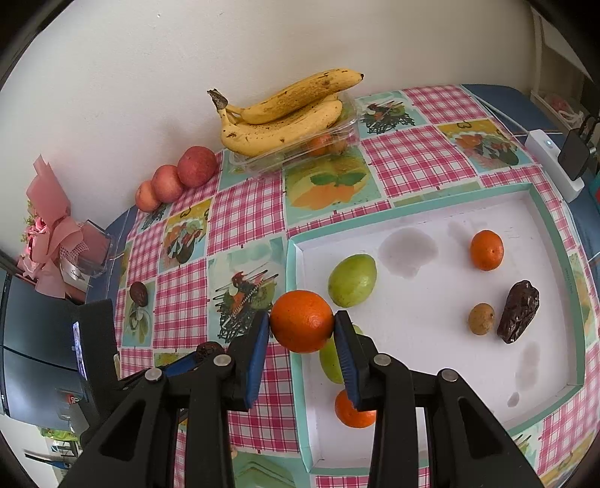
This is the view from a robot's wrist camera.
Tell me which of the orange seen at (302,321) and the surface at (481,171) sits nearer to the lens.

The orange seen at (302,321)

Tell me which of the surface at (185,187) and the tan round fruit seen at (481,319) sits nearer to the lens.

The tan round fruit seen at (481,319)

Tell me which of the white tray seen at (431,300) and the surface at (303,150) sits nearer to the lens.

The white tray seen at (431,300)

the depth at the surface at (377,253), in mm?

211 millimetres

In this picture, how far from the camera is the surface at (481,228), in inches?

6.9 inches

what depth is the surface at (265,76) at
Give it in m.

0.291 metres

